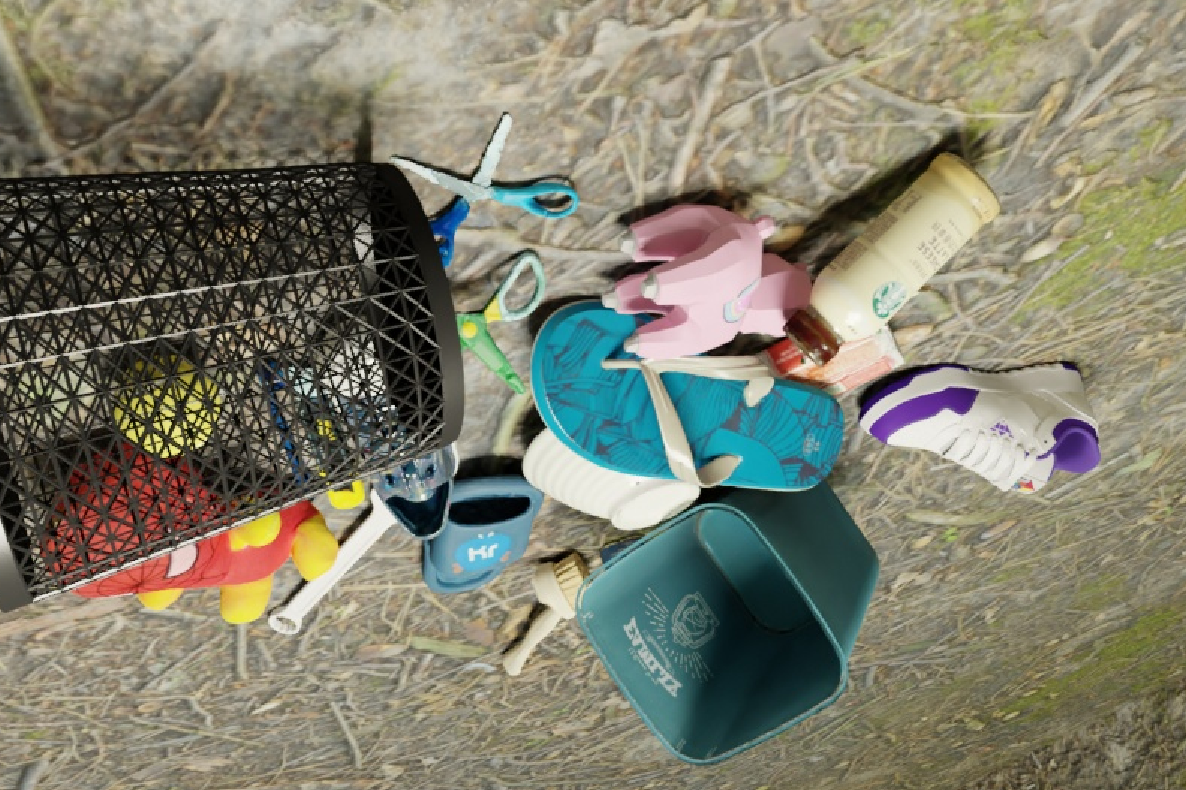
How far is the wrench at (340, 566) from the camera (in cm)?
118.1
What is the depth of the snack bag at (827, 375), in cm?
110.2
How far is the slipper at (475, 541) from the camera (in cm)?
119.0
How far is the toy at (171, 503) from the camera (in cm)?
99.2
